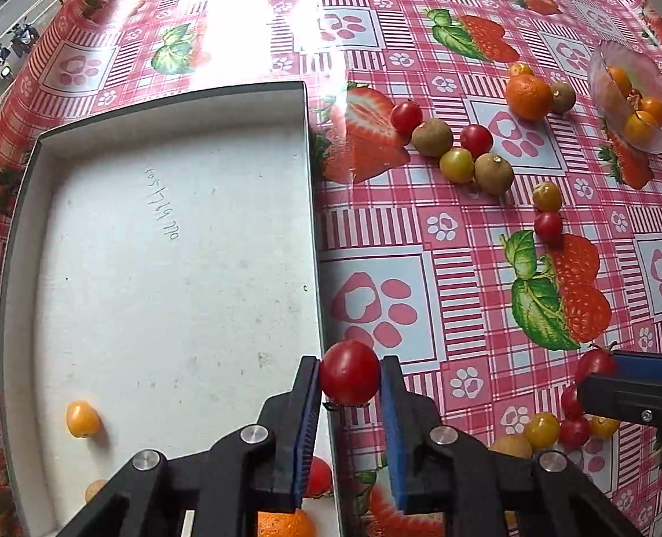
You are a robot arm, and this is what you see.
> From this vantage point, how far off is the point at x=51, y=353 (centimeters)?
About 17.9 centimeters.
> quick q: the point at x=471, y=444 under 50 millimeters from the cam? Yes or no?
No.
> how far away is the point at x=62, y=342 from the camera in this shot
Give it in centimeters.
About 18.1 centimeters.
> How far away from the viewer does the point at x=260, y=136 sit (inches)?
About 8.7 inches.
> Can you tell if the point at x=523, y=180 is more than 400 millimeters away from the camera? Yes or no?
No.
